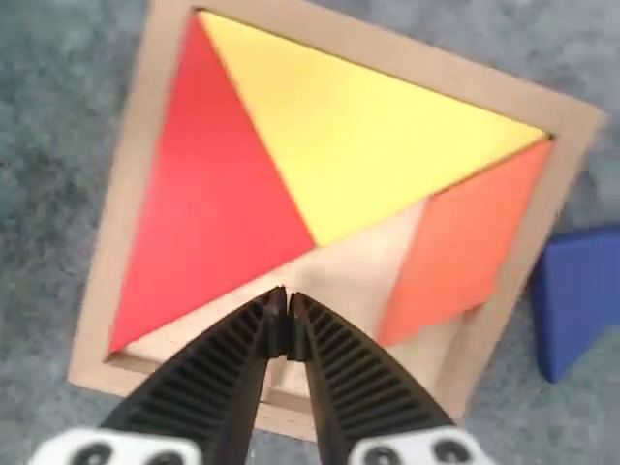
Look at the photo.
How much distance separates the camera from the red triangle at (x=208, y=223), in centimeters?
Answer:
12.4 centimeters
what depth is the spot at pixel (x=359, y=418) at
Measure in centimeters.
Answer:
8.1 centimeters
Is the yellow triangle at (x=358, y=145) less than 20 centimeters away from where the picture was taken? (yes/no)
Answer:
yes
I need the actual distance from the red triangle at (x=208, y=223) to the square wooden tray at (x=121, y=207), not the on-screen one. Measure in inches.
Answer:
0.9 inches
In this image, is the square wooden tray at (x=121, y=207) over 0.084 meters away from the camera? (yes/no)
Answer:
yes
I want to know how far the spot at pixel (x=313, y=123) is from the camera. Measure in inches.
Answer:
4.6 inches
